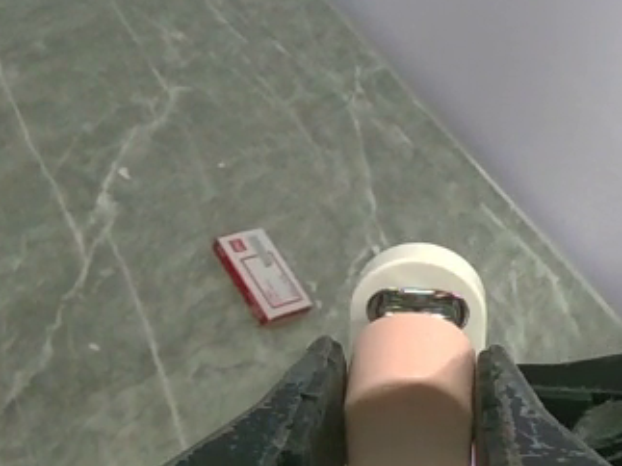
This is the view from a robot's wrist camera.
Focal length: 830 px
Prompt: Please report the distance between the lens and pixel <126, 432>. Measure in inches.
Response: 18.4 inches

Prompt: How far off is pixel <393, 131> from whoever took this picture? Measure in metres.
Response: 0.769 metres

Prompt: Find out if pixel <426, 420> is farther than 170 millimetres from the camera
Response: No

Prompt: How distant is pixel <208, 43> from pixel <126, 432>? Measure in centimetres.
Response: 37.2 centimetres

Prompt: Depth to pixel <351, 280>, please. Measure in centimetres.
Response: 62.2 centimetres

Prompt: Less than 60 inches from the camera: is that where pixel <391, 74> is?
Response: Yes

